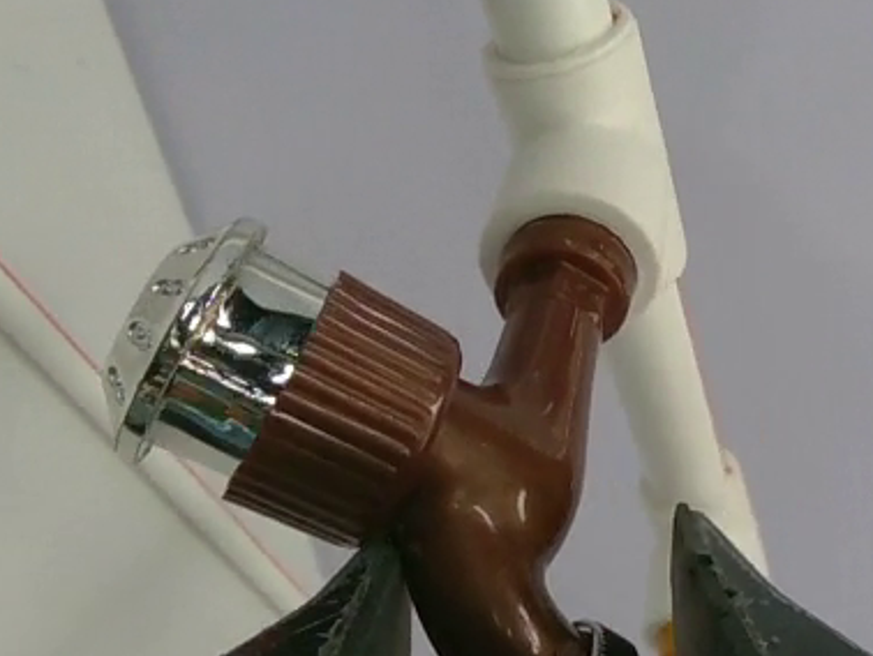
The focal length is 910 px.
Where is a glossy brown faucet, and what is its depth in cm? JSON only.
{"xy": [377, 442], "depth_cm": 12.0}
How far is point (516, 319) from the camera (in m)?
0.163
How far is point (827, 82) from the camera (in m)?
0.593
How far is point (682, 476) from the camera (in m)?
0.269
